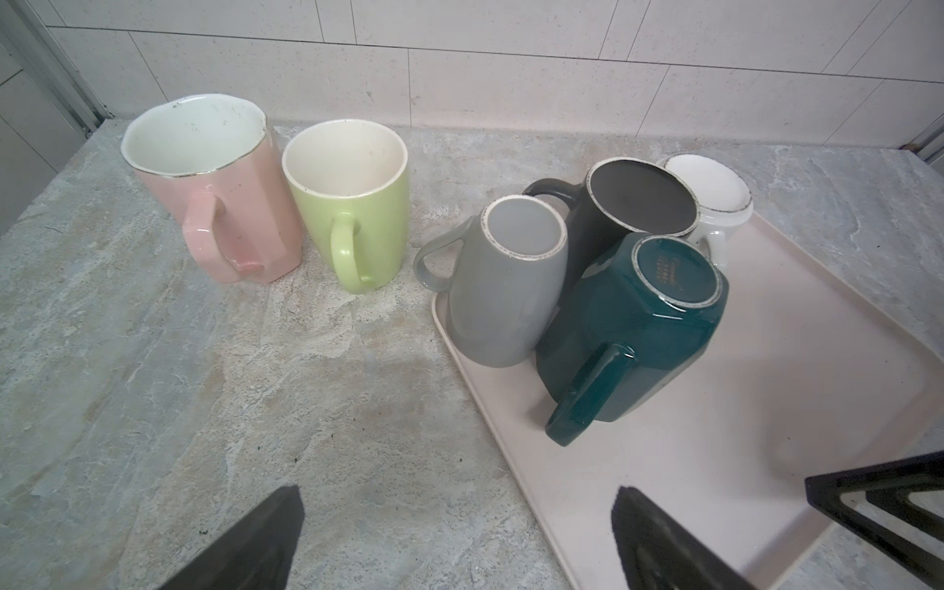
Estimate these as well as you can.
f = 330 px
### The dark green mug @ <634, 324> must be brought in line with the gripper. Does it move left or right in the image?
Left.

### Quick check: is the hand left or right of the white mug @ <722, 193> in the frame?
Left.

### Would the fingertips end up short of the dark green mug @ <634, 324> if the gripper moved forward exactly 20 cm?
No.

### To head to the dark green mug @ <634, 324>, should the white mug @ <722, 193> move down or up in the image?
Down.

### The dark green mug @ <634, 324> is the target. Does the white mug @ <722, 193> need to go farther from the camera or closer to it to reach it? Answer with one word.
Closer.

